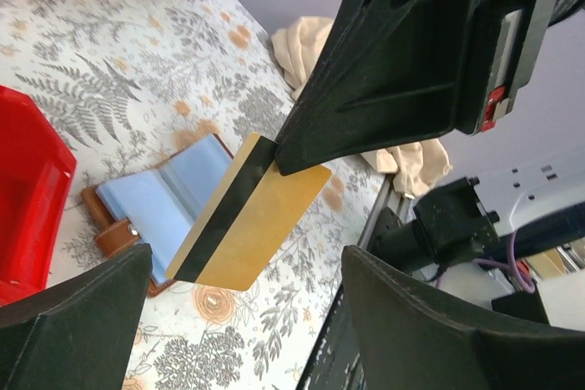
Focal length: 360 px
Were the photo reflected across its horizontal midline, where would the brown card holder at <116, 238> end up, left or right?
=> left
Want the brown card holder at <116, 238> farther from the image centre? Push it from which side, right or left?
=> right
